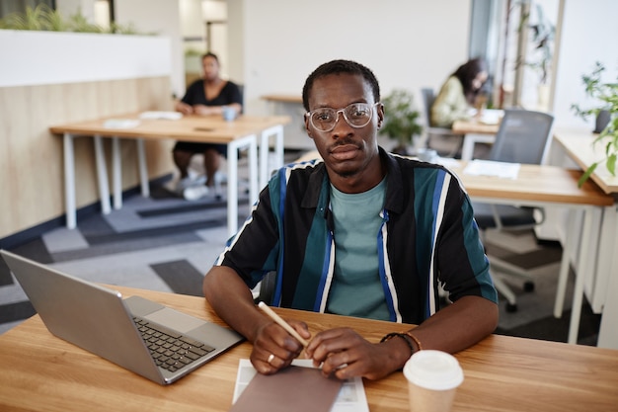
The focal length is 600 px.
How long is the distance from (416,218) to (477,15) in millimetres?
6377

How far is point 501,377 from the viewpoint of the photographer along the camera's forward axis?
1.05 meters

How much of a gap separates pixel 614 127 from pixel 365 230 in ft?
4.31

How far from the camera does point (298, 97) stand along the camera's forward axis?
278 inches

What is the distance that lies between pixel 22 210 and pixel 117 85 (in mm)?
1464

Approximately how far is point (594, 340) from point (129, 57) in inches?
161

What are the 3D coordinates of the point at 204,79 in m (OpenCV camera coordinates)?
(-0.93, -1.13, 5.34)

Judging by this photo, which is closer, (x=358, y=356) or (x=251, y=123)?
(x=358, y=356)

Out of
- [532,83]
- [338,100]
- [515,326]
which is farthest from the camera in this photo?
[532,83]

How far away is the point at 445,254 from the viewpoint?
138cm

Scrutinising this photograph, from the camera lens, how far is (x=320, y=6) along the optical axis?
7219mm

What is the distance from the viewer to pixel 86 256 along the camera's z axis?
375cm

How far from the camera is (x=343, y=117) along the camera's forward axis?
4.50 feet

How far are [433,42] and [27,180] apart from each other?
4.83 m

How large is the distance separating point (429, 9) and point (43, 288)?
261 inches

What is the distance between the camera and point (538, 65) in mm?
5570

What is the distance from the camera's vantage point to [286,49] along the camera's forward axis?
741 centimetres

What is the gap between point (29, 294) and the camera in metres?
1.13

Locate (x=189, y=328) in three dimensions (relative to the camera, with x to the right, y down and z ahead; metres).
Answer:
(-0.25, 0.25, 1.23)

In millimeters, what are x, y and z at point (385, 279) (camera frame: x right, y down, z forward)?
(184, 175, 1435)

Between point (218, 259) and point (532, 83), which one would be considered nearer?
point (218, 259)

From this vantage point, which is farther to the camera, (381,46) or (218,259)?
(381,46)

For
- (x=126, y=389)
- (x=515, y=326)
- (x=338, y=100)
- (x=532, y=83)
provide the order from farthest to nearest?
(x=532, y=83), (x=515, y=326), (x=338, y=100), (x=126, y=389)
